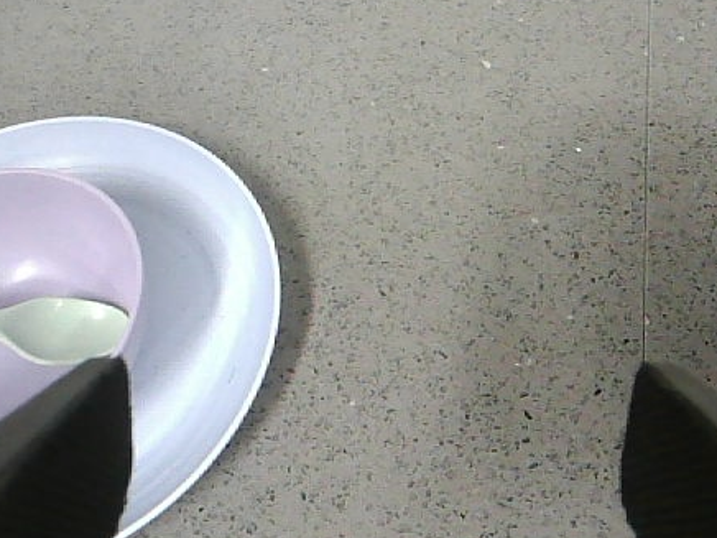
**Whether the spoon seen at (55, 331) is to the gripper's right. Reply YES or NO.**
NO

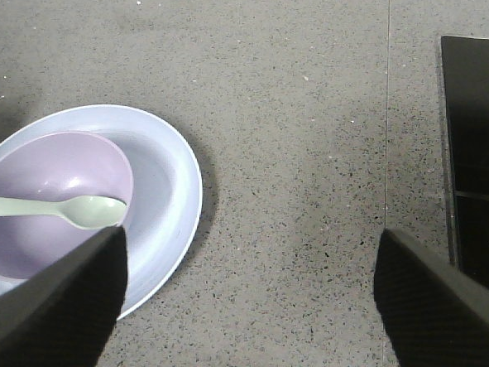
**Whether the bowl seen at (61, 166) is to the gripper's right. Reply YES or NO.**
NO

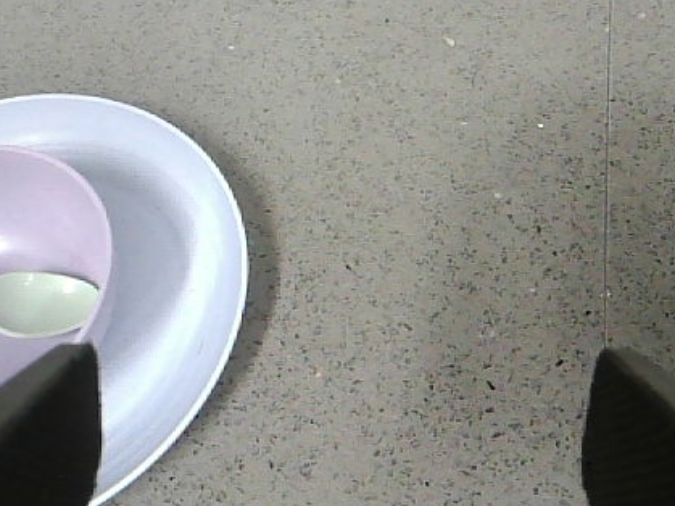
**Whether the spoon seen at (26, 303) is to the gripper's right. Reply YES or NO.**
NO

